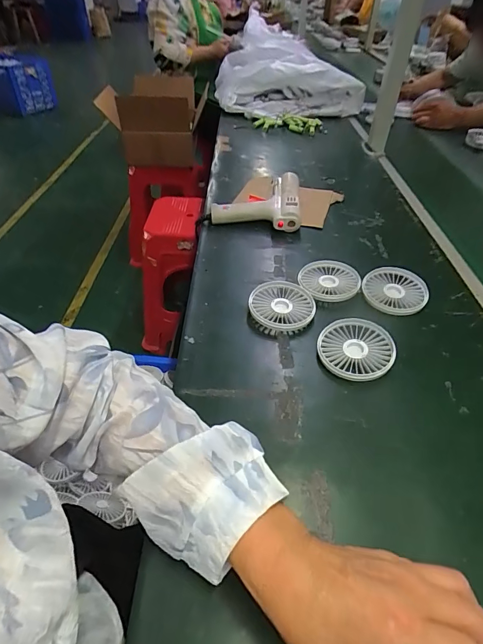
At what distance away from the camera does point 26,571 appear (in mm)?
238

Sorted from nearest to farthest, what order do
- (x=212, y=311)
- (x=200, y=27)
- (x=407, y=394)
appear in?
(x=407, y=394) < (x=212, y=311) < (x=200, y=27)

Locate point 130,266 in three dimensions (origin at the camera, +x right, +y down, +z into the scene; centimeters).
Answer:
(-52.4, -26.0, 182.0)

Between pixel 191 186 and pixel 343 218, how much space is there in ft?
3.152

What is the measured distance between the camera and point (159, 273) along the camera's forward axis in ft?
4.202

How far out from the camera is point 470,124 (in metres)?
1.248

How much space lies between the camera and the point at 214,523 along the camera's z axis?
271 millimetres

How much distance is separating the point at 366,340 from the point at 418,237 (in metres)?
0.311

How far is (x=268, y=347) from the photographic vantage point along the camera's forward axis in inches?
19.22

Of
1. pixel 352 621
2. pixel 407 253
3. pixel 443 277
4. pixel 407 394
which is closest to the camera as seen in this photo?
pixel 352 621

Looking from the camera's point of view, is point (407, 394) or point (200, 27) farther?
point (200, 27)

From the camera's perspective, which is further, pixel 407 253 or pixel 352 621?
pixel 407 253

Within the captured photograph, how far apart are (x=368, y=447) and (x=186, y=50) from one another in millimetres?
1512

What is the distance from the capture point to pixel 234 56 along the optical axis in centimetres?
121.7

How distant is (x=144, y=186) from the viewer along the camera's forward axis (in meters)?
1.617

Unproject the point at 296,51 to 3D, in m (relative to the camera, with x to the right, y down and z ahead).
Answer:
(0.164, -0.804, 1.151)

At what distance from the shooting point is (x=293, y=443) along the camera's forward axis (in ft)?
1.279

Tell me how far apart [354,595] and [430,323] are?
0.381 meters

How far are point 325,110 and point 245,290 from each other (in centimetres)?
97.1

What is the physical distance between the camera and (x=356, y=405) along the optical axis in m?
0.420

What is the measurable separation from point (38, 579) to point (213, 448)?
0.441 feet

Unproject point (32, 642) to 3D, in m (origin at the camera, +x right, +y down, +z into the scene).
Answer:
(-0.115, 0.176, 0.213)

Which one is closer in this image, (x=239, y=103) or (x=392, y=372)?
(x=392, y=372)
